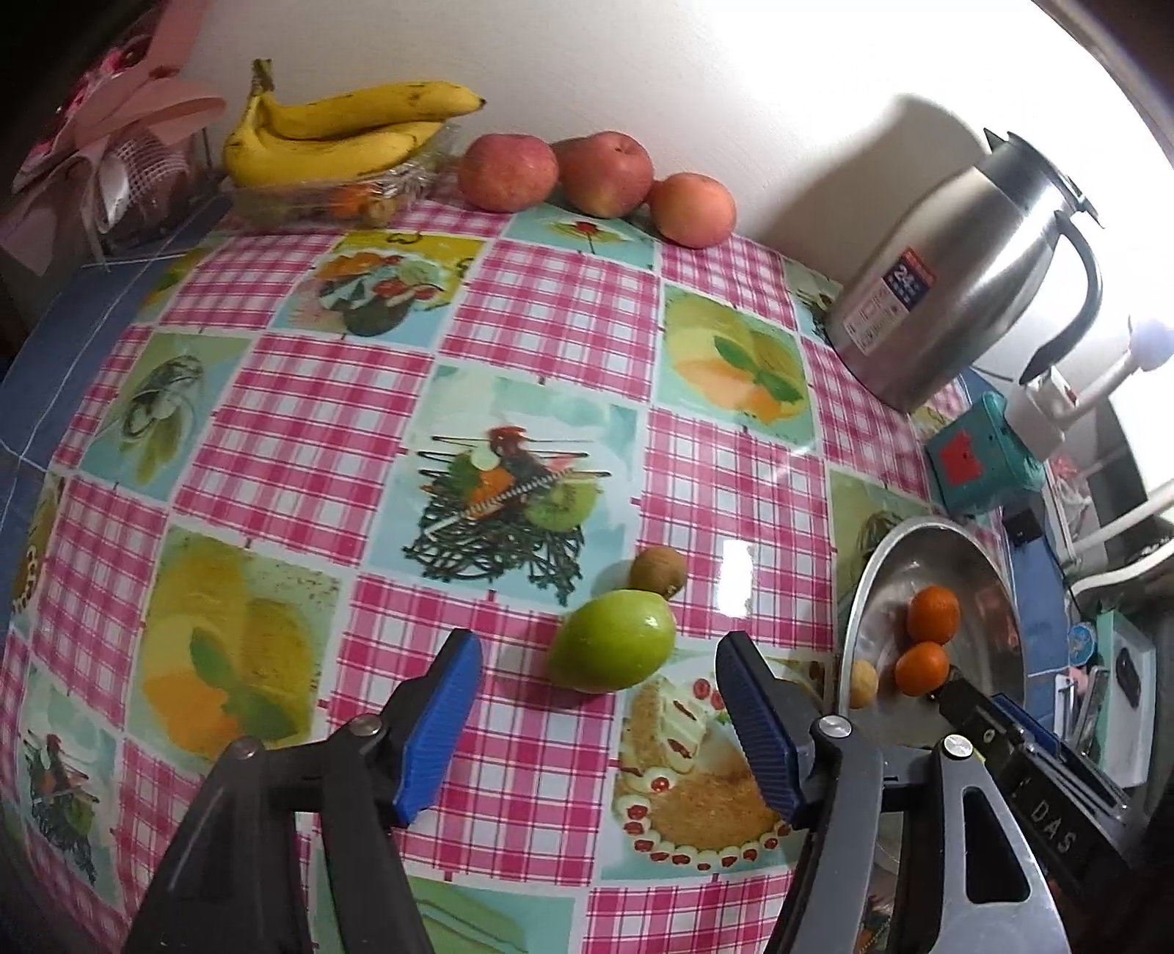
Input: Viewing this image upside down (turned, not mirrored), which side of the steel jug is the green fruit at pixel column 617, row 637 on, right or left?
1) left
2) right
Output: 2
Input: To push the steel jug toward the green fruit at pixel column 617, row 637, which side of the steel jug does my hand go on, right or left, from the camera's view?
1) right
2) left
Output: 1
